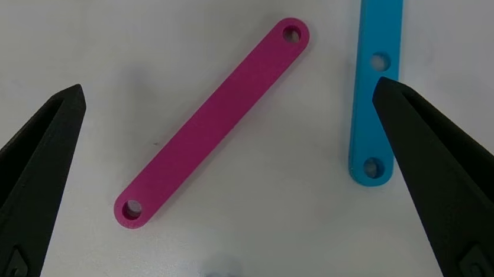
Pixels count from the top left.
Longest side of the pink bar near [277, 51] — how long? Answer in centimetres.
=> 12.7
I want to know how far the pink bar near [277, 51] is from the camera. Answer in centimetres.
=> 18.3
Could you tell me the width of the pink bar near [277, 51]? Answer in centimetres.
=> 1.8
